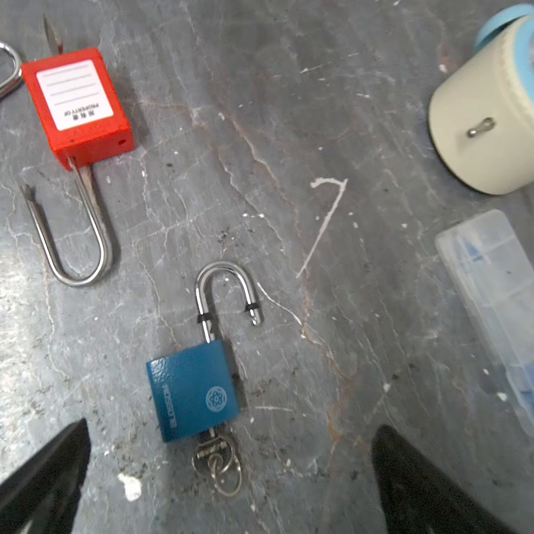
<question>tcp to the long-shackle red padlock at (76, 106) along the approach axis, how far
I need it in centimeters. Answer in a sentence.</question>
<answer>Depth-wise, along the approach, the long-shackle red padlock at (76, 106) lies in front of the fingers by 10.3 cm.</answer>
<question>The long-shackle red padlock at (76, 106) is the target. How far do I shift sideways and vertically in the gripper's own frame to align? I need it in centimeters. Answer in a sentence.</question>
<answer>Move the gripper 7.3 cm to the left and 8.6 cm up.</answer>
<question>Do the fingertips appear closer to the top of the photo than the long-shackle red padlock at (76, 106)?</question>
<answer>No.</answer>
